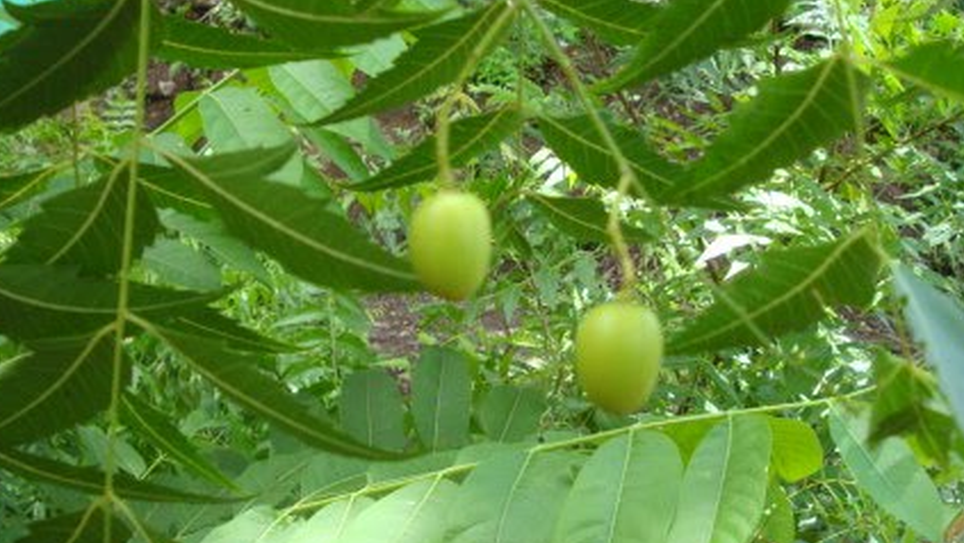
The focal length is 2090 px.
What distance is the oval green fruit located at x=452, y=242 from the camera at?
14.4 inches

How much jaw opening does the oval green fruit located at x=452, y=242 require?
0.5 inches

